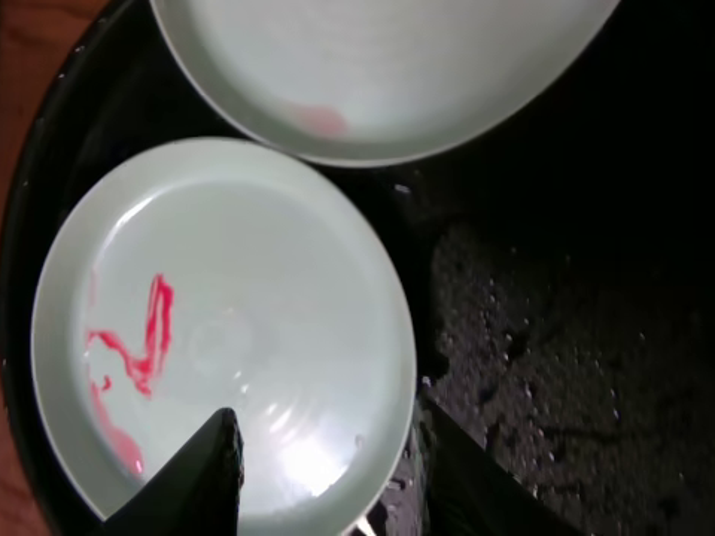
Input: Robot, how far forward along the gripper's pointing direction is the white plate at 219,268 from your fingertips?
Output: 12.7 cm
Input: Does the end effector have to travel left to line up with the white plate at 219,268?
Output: yep
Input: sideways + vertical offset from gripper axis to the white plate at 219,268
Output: left 4.3 cm / down 2.1 cm
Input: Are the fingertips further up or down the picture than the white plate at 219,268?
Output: down
